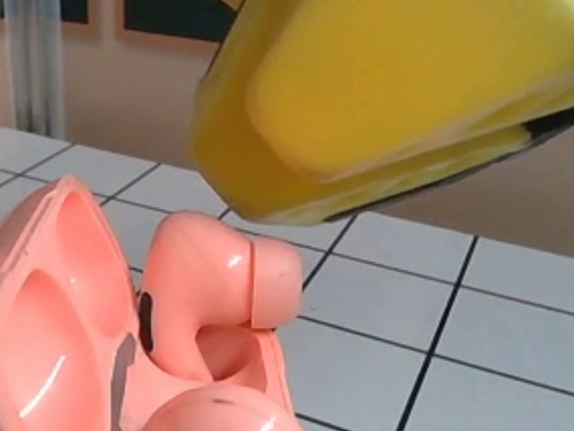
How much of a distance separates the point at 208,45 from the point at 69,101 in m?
0.184

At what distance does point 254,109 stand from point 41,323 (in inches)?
1.64

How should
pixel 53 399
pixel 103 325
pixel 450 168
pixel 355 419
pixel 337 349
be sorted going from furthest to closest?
pixel 337 349, pixel 355 419, pixel 450 168, pixel 103 325, pixel 53 399

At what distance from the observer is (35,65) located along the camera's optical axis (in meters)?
0.839

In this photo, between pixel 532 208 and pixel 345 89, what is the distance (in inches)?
26.49

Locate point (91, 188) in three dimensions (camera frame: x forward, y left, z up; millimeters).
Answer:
(713, 179, 25)

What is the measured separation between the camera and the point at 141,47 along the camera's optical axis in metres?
0.815

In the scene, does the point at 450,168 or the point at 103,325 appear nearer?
the point at 103,325

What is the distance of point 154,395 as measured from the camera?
8.8cm

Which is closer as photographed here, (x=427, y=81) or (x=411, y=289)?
(x=427, y=81)

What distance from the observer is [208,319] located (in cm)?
10.1

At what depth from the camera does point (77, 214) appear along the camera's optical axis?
9.6 cm

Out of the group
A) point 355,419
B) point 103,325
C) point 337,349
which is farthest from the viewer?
point 337,349

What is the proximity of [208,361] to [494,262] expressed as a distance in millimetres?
581

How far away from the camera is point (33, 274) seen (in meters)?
0.073

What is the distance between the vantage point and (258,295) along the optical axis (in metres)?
0.101

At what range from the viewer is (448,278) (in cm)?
62.5

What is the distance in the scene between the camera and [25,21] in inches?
32.21

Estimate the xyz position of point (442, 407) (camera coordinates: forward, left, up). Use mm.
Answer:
(482, -90, -114)

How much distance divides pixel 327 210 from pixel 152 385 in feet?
0.158

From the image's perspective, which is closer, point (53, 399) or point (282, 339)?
point (53, 399)

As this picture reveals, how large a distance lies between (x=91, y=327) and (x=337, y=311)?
490 mm

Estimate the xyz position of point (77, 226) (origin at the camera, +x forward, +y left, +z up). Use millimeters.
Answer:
(95, 26, -1)
